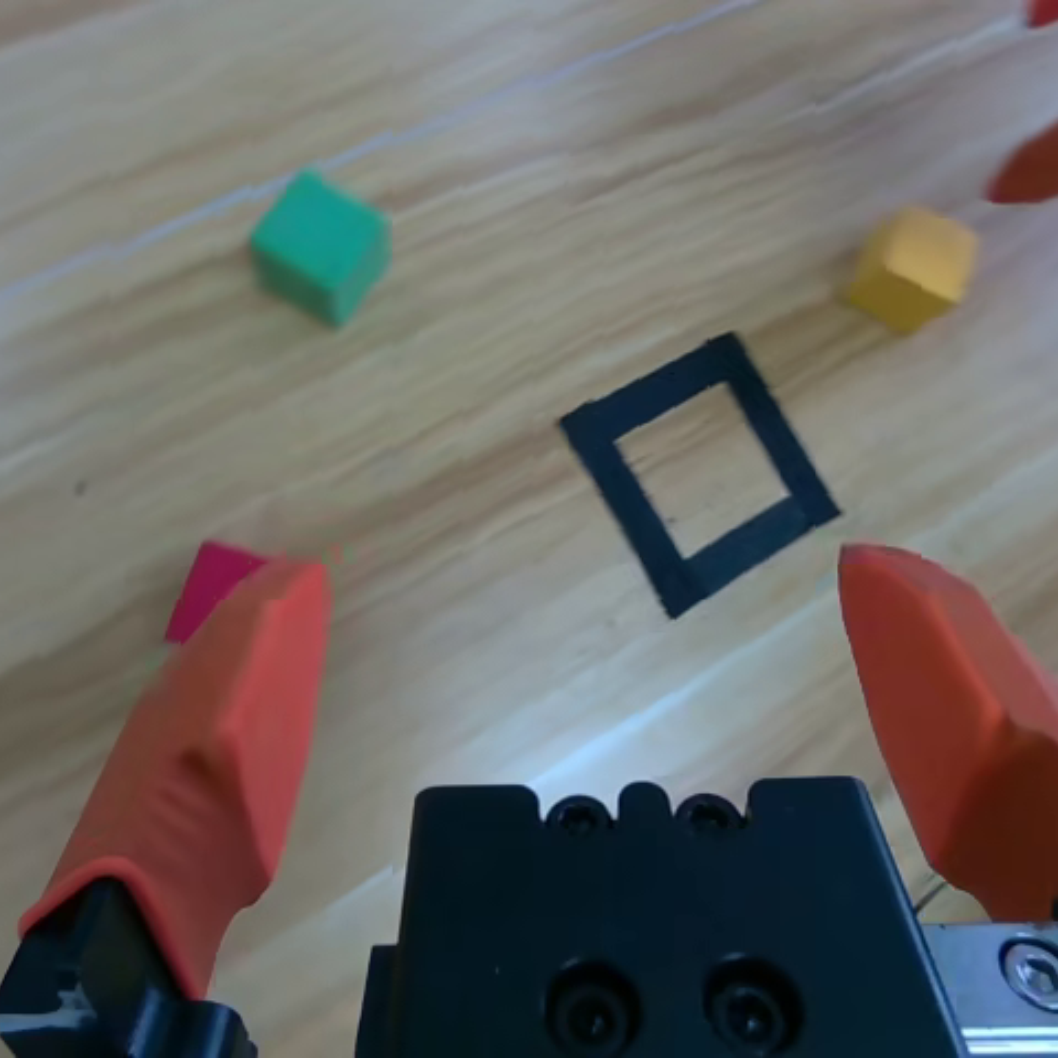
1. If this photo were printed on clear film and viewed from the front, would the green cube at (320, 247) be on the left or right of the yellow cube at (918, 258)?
left
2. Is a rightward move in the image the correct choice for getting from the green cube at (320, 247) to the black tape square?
yes
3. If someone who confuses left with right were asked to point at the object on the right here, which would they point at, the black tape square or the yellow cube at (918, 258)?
the black tape square
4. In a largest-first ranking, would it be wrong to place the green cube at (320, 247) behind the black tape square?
no
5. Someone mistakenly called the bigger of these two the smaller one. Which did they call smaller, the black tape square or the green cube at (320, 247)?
the black tape square
